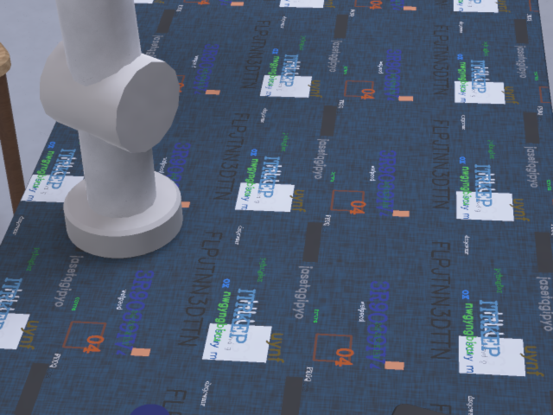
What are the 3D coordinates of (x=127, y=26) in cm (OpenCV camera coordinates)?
(-13.6, -16.5, 118.2)

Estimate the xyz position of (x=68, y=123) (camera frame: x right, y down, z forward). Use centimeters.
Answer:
(-20.0, -8.1, 124.3)

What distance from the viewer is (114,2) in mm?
1157

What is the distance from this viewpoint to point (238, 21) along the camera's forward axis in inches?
66.98

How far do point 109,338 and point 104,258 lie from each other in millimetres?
122

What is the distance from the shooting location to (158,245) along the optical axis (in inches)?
51.18

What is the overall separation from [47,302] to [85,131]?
0.550 ft

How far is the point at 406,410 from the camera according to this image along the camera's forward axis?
1.104m

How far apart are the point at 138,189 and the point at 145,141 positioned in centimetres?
6.5

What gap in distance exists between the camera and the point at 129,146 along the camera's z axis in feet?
4.002

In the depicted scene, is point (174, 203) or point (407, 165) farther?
point (407, 165)

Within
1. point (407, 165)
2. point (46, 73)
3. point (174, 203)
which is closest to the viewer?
point (46, 73)

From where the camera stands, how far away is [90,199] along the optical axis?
1299 millimetres

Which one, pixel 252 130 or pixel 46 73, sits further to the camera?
pixel 252 130

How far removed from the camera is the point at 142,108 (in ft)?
3.990

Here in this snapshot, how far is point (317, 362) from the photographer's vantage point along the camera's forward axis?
116.6 centimetres

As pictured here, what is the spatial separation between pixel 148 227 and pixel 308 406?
10.65 inches

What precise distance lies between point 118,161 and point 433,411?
1.284 ft

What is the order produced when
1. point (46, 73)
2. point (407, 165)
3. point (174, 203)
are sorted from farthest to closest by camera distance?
point (407, 165) → point (174, 203) → point (46, 73)

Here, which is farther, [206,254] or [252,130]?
[252,130]

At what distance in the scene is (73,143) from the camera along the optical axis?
57.88 inches

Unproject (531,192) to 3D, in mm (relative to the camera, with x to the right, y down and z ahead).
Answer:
(271, -16, 1372)

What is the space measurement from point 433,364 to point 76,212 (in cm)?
39.4
